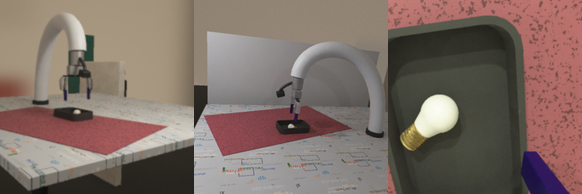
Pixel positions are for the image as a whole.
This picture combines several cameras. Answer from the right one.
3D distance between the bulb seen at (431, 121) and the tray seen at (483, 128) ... 5.4 cm.
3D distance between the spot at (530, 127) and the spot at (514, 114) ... 3.5 cm.
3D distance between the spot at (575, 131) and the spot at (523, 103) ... 7.6 cm.
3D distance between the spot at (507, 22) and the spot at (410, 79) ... 8.3 cm.
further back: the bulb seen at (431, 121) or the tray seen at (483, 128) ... The tray.
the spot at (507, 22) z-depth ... 13.3 cm.
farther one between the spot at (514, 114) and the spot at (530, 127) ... The spot at (530, 127).
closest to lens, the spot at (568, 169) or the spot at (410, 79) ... The spot at (410, 79).
